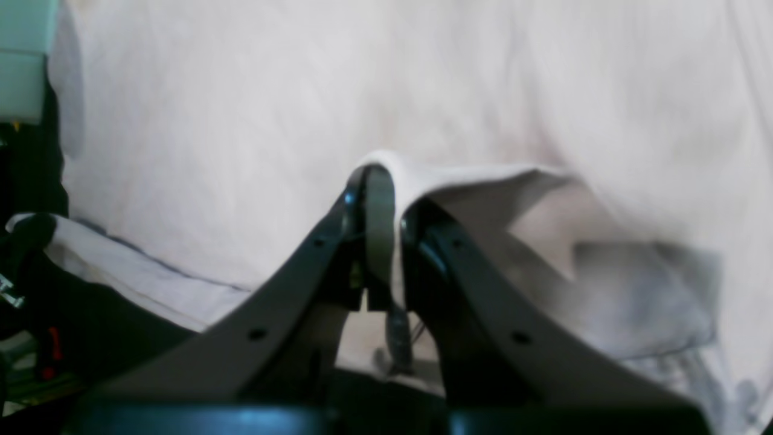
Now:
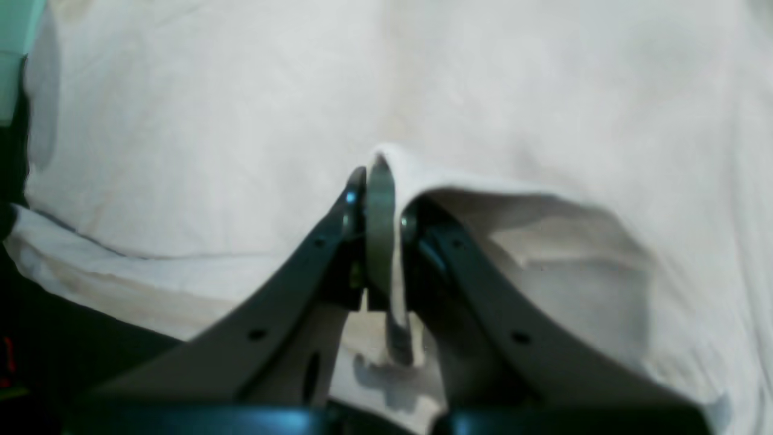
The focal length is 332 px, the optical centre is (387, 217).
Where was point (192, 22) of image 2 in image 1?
out of view
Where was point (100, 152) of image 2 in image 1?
[122, 132]
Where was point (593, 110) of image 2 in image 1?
out of view
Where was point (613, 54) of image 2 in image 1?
out of view
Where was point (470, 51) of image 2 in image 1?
out of view
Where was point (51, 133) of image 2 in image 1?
[79, 122]
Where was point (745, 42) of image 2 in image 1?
out of view
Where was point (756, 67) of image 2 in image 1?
out of view
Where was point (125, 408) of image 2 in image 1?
on the gripper
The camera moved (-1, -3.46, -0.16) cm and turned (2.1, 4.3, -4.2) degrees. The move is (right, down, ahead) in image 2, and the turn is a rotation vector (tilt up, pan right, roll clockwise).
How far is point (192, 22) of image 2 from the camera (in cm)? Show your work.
Match in image 1: out of view, so can't triangulate
Depth by eye ~ 27.9 cm
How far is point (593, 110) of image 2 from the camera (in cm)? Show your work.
Match in image 1: out of view, so can't triangulate
Depth by eye ~ 15.1 cm
